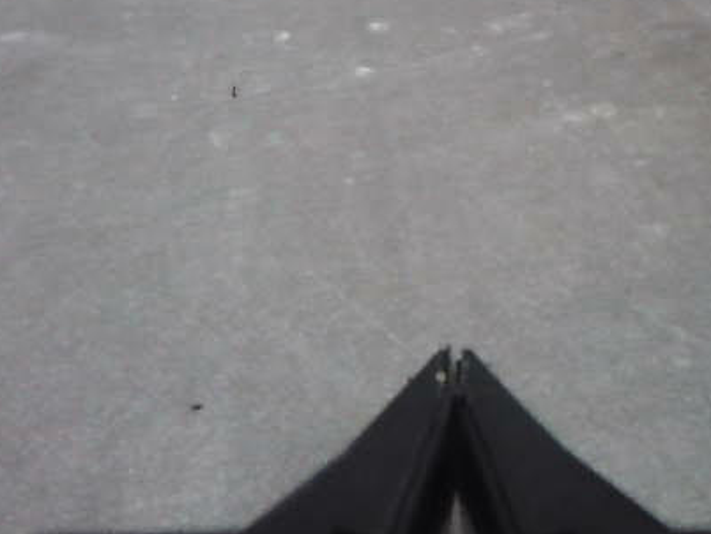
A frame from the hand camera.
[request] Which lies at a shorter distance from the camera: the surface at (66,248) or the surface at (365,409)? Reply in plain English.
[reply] Looking at the surface at (66,248) and the surface at (365,409), what sits nearer the lens is the surface at (365,409).
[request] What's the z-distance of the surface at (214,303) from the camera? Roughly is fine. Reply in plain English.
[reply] By my estimate, the surface at (214,303) is 32 centimeters from the camera.
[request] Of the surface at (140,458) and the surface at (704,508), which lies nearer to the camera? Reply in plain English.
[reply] Between the surface at (140,458) and the surface at (704,508), the one that comes first in depth is the surface at (704,508).
